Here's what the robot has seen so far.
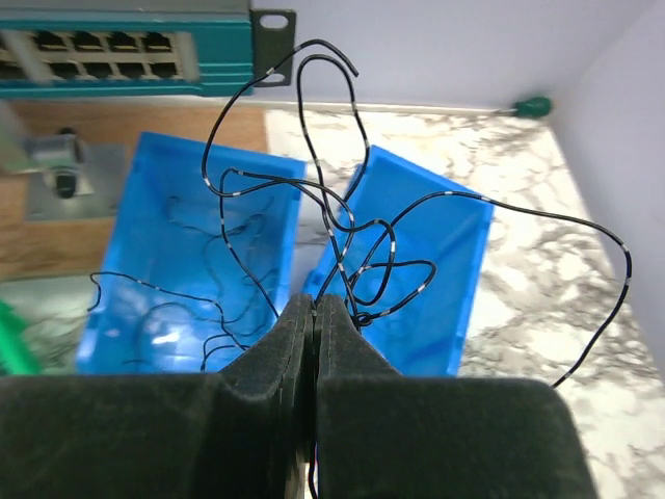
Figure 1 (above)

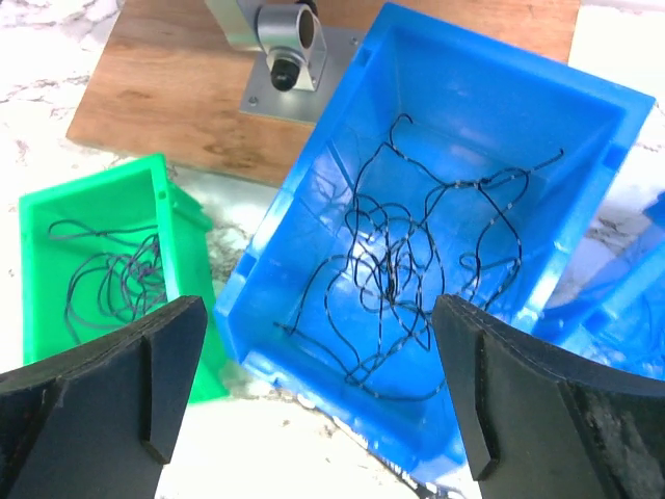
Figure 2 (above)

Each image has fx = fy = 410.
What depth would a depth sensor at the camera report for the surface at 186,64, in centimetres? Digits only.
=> 39.5
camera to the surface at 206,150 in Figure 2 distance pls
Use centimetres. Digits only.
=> 36.9
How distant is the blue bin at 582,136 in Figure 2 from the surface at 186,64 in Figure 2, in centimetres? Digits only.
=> 35.0
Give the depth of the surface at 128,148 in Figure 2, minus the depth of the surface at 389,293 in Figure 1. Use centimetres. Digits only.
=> -11.1
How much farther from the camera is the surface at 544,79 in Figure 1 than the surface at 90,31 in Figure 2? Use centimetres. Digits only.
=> 20.6
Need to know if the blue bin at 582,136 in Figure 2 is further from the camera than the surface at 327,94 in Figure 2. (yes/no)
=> no
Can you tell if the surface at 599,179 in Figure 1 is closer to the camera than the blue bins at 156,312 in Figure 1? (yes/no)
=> no
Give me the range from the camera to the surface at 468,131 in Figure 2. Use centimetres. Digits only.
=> 29.6
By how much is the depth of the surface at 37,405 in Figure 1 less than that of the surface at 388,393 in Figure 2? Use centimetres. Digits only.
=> 26.8
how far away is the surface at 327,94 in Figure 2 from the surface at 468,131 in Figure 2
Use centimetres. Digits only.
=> 13.3
